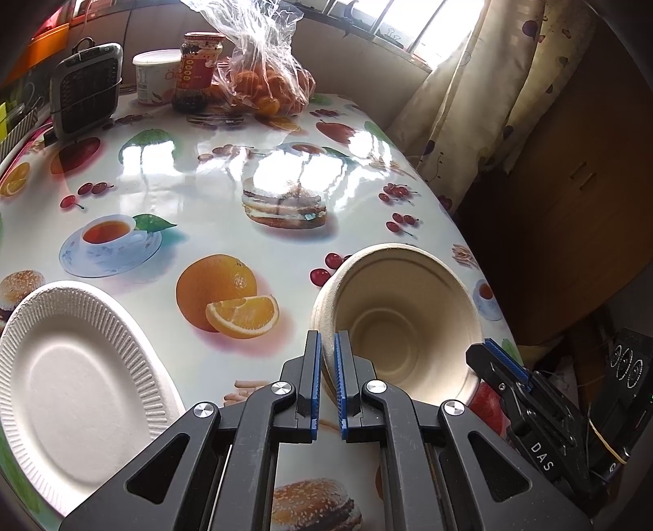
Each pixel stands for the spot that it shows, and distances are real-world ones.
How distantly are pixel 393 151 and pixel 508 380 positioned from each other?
0.44m

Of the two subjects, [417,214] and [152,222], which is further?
[417,214]

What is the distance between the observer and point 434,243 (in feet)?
1.07

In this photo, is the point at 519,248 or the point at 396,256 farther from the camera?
the point at 519,248

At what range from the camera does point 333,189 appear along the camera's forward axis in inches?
12.05

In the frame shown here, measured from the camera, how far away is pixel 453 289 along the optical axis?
17.7 cm

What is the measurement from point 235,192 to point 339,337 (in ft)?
0.65

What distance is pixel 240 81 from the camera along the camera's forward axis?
303 millimetres

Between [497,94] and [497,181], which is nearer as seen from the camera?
[497,94]

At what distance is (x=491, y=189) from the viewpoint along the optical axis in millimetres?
810

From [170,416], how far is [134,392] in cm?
2.9

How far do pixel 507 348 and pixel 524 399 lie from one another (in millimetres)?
232

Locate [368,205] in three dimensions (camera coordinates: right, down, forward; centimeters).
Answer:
(5.7, -9.0, 31.7)

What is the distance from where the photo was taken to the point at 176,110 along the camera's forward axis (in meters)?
0.28

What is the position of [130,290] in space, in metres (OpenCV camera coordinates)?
(-0.148, 0.012, 0.149)

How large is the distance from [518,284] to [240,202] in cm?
98.8

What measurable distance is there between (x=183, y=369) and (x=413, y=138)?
2.638ft

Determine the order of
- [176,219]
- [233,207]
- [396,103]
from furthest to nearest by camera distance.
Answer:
[396,103], [233,207], [176,219]

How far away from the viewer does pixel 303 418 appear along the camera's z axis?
0.07 m

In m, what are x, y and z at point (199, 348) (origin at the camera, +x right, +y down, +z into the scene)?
(-0.087, 0.051, 0.154)

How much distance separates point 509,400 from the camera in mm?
110

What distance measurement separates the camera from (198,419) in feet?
0.20

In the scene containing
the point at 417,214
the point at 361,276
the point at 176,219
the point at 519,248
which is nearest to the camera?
the point at 361,276
